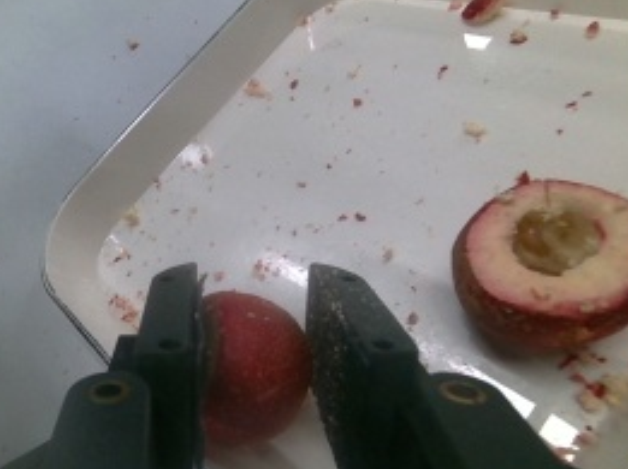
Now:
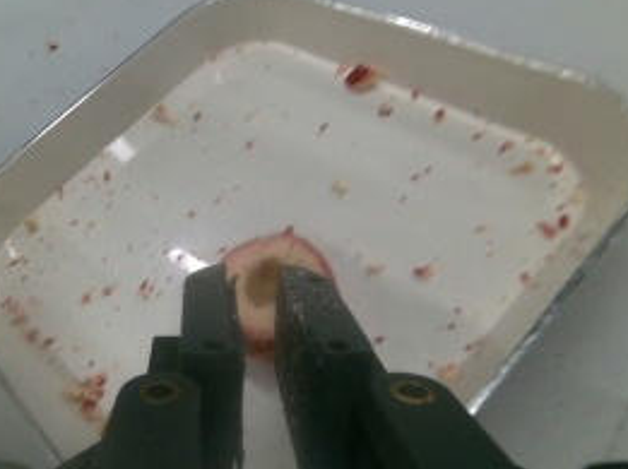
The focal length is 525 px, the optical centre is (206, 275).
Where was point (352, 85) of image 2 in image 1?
[471, 18]
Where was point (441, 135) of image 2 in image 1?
[599, 52]
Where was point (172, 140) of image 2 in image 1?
[269, 113]
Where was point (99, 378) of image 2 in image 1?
hidden
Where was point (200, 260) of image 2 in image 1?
[318, 232]
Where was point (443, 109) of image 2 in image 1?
[597, 22]
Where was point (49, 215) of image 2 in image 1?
[148, 207]
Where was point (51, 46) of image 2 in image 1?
[132, 46]
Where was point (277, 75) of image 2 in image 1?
[379, 26]
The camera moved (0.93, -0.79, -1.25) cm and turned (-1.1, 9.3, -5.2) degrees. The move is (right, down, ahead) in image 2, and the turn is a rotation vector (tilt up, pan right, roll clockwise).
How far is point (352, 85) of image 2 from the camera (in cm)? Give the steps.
Match in image 1: (471, 18)
Lens distortion: small
Without the rotation = (471, 18) rotated by (1.1, -9.3, 5.2) degrees = (394, 43)
Parallax in x = 394 - 352 = 42 px
Pixels from centre = 394 - 206 = 188 px
Depth = (focal length * move right - pixels from centre * move ahead) / parallax = (525 * 0.93 - 188 * (-1.25)) / 42 = (488.25 - (-235)) / 42 = 723.25 / 42 = 17.2 cm
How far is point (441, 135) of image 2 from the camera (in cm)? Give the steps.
Match in image 1: (599, 52)
Lens distortion: small
Without the rotation = (599, 52) rotated by (1.1, -9.3, 5.2) degrees = (498, 93)
Parallax in x = 498 - 441 = 57 px
Pixels from centre = 498 - 206 = 292 px
Depth = (focal length * move right - pixels from centre * move ahead) / parallax = (525 * 0.93 - 292 * (-1.25)) / 57 = (488.25 - (-365)) / 57 = 853.25 / 57 = 15.0 cm
